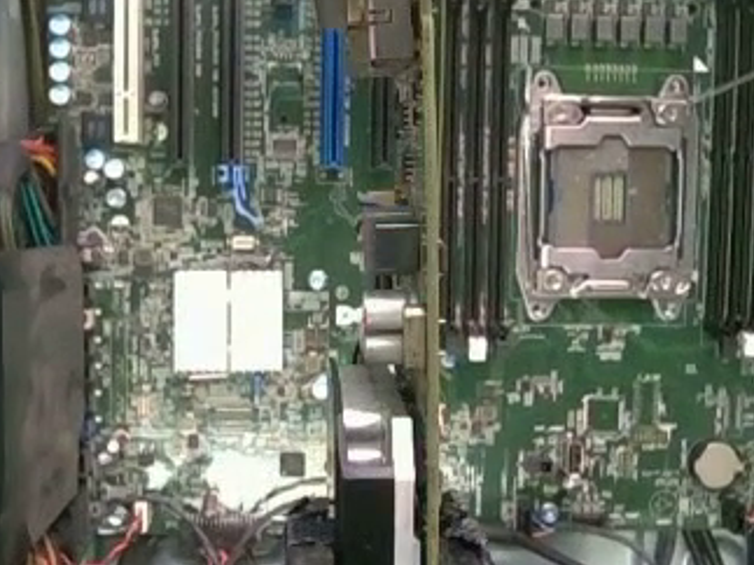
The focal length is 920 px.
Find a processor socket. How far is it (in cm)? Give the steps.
Position in the image: (605, 187)
Opposite edges: (605, 297), (609, 96)
Span in the image = √((609 - 605)² + (297 - 96)²) = 201 px
Physical span ≈ 8.3 cm
Distance = focal length × physical span / span in the image = 920 × 8.3 / 201 = 38.0 cm
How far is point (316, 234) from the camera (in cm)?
37.9
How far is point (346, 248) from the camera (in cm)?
38.0
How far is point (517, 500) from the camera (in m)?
0.393
